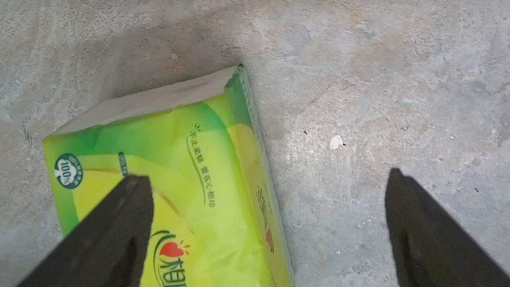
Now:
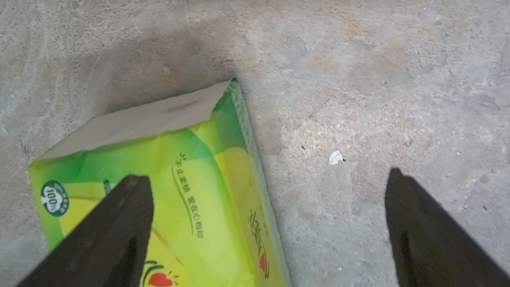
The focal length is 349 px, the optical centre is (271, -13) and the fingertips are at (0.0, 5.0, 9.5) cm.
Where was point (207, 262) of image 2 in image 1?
[218, 231]
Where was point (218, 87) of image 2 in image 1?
[225, 71]
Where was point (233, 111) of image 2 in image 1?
[241, 92]
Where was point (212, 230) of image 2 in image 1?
[223, 199]
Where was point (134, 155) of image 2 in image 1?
[149, 127]
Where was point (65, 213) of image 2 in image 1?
[79, 185]
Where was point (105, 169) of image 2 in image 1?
[120, 142]
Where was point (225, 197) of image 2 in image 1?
[236, 168]
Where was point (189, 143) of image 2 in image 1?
[203, 115]
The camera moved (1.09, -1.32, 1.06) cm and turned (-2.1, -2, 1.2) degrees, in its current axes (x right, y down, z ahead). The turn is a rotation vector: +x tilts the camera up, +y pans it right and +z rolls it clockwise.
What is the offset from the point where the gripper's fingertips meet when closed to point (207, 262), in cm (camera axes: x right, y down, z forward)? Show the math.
Same point in image 1: (218, 231)
Lens distortion: small
Without the rotation = (218, 231) rotated by (2.1, 2, -1.2) degrees = (236, 212)
Parallax in y = 212 - 262 = -50 px
Pixels from centre = 212 - (-13) = 225 px
Depth = (focal length · move down - pixels from centre · move ahead) / parallax = (349 · (-1.32) - 225 · 1.06) / (-50) = (-460.68 - 238.5) / (-50) = -699.18 / (-50) = 14.0 cm
Right of the camera ≈ -2.6 cm
Down from the camera ≈ 10.3 cm
Offset = (right, down, depth) - fingertips = (-2.6, 10.3, 14.0) - (0.0, 5.0, 9.5) = (-2.6, 5.3, 4.5) cm
Between the fingers? no
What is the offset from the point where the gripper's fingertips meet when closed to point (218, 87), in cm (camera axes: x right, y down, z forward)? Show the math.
Same point in image 1: (225, 71)
Lens distortion: small
Without the rotation = (225, 71) rotated by (2.1, 2, -1.2) degrees = (239, 58)
Parallax in y = 58 - 87 = -29 px
Pixels from centre = 58 - (-13) = 71 px
Depth = (focal length · move down - pixels from centre · move ahead) / parallax = (349 · (-1.32) - 71 · 1.06) / (-29) = (-460.68 - 75.26) / (-29) = -535.94 / (-29) = 18.5 cm
Right of the camera ≈ -2.8 cm
Down from the camera ≈ 4.9 cm
Offset = (right, down, depth) - fingertips = (-2.8, 4.9, 18.5) - (0.0, 5.0, 9.5) = (-2.8, -0.1, 9.0) cm
Between the fingers? no
